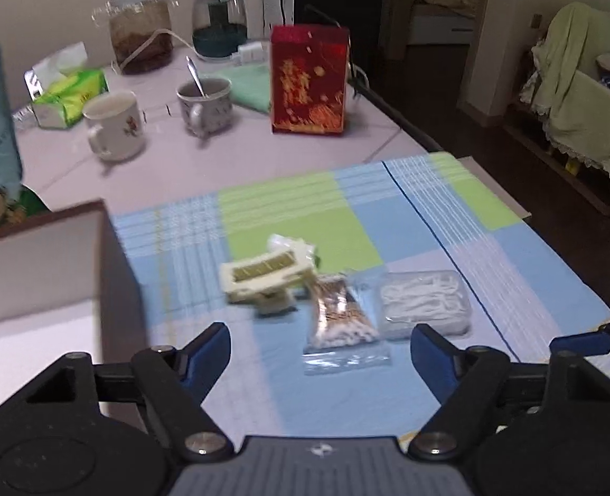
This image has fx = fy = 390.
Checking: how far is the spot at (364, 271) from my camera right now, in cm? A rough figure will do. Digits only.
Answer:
40
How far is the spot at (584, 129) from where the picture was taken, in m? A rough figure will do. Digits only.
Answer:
1.50
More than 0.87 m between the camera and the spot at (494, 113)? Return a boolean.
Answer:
True
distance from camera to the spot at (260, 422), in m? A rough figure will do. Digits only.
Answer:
0.29
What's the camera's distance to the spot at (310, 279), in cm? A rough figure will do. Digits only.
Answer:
36
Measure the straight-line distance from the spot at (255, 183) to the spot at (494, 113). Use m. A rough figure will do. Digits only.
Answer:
2.04
